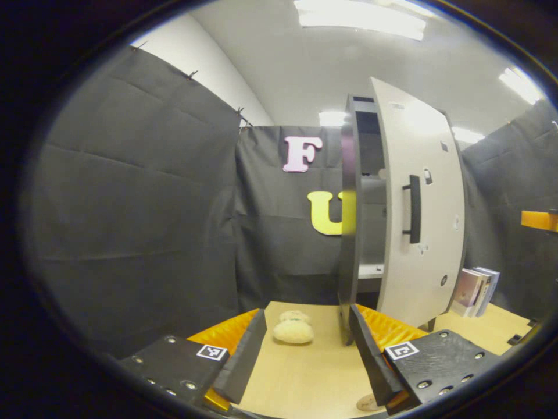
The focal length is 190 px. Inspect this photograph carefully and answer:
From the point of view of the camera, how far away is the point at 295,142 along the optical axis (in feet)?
4.410

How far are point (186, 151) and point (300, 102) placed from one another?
2383mm

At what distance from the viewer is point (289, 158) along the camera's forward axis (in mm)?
1319

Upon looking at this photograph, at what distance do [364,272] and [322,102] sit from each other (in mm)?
2892

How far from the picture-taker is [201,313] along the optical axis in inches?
30.79

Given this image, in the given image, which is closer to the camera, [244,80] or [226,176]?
[226,176]

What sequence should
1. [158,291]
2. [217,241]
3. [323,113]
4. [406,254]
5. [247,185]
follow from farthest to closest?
[323,113] → [247,185] → [217,241] → [158,291] → [406,254]

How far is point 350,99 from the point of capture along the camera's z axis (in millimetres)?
495

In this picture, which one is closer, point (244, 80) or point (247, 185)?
point (247, 185)

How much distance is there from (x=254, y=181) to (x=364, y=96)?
930 millimetres

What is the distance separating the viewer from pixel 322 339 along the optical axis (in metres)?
0.504

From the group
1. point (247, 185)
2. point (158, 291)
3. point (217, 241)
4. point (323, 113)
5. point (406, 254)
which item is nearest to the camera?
point (406, 254)

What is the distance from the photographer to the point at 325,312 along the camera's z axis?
72.9 cm

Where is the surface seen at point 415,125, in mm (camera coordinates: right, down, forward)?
(329, -242, 324)

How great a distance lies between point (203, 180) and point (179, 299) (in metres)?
0.728

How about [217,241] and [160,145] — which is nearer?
[160,145]

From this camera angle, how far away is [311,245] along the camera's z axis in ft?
3.646

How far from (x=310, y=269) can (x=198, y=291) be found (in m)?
0.674

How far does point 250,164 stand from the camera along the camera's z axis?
1.307 m

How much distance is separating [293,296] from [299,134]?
1.341 metres

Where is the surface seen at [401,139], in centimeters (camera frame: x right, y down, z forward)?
(26.0, -17.7, 31.3)

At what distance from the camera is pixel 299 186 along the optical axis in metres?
1.244

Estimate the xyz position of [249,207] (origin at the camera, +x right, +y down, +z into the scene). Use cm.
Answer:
(-20.1, -1.6, 122.7)
